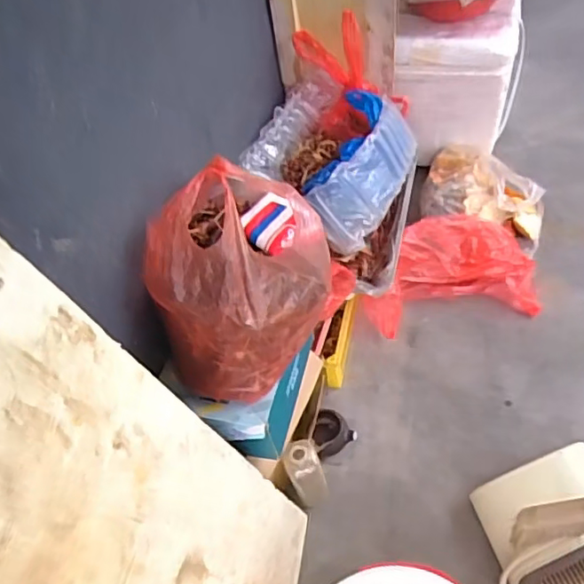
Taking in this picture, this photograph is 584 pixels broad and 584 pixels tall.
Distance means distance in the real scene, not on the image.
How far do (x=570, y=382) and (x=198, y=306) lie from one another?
0.77 m

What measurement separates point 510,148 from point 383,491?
0.90m

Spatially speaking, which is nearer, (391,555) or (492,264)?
(391,555)

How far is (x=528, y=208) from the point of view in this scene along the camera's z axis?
123.0cm

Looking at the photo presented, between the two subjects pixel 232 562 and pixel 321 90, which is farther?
pixel 321 90

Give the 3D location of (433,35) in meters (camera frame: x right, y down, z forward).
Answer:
(0.281, -0.508, 1.143)

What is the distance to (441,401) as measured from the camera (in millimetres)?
1107

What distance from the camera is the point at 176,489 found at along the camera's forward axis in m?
0.65

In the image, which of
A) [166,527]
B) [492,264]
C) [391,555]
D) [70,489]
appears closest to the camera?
[70,489]

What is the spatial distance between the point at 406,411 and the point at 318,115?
1.979ft

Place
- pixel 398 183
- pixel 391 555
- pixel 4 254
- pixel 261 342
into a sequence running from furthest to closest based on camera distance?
pixel 398 183
pixel 391 555
pixel 261 342
pixel 4 254

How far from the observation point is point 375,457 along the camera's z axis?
1.04 m

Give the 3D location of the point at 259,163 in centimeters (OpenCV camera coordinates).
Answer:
(-5.9, -23.4, 105.9)

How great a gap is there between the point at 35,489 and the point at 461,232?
97.3 centimetres

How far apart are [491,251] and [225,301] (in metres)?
0.72

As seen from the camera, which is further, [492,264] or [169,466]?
[492,264]

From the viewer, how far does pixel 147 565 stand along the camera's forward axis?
0.58 metres

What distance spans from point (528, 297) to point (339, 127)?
50.9cm

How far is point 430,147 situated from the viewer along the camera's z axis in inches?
53.47

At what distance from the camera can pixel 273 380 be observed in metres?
0.78

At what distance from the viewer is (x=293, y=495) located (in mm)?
951

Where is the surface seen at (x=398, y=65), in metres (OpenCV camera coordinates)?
(0.215, -0.459, 1.168)

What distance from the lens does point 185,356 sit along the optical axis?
2.526ft
